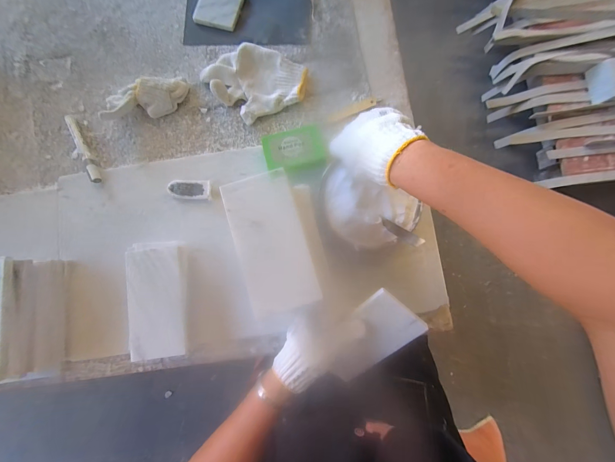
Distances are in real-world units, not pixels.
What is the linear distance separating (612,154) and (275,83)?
4.968 feet

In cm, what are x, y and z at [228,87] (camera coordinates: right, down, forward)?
(-13.7, -25.0, 45.1)

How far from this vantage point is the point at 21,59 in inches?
18.92

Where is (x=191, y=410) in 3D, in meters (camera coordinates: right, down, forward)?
(-0.495, 0.767, 1.104)

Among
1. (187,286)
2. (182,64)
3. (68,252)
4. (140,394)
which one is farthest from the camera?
(140,394)

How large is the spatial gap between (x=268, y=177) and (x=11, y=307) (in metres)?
0.372

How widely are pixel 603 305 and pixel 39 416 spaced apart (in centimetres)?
168.4

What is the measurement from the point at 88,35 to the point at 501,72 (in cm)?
148.8

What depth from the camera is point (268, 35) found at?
18.40 inches

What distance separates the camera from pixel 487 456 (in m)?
0.526

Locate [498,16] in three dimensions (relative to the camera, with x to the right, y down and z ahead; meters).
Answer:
(0.818, -0.920, 1.110)

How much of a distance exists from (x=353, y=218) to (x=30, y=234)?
52.6 cm

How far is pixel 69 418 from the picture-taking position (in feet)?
3.498

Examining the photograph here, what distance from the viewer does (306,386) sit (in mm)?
314

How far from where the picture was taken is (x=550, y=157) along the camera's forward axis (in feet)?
3.601

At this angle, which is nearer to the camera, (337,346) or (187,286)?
(337,346)

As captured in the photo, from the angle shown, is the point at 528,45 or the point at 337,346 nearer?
the point at 337,346

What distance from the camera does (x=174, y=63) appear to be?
47.0 centimetres

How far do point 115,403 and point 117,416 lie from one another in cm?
5.9

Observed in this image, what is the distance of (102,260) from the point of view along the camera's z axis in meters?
0.434

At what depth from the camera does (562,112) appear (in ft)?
3.599

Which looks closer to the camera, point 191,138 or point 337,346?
point 337,346

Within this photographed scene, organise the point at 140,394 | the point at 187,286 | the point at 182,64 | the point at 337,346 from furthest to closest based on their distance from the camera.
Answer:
the point at 140,394, the point at 182,64, the point at 187,286, the point at 337,346
